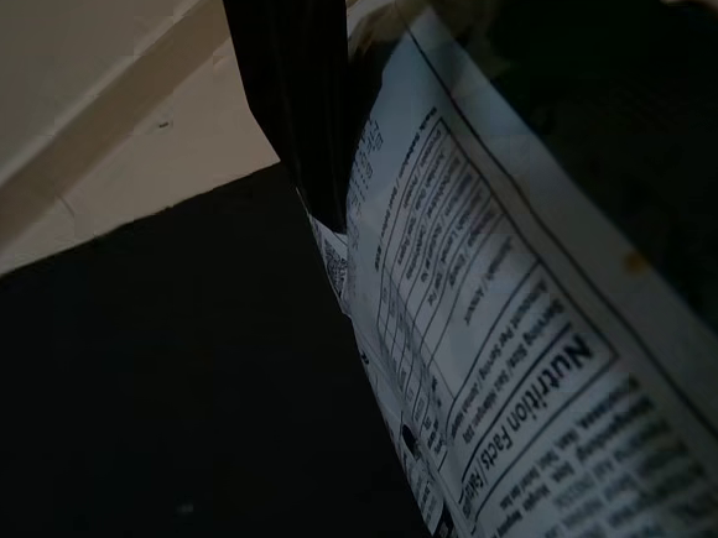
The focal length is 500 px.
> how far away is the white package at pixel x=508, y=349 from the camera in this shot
~68 mm.
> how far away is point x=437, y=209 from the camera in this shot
~70 mm.
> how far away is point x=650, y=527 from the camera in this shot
~59 mm.
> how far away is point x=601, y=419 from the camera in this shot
~64 mm.
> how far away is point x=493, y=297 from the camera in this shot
~68 mm.
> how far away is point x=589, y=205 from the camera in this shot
~64 mm.
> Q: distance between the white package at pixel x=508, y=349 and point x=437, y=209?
~22 mm.
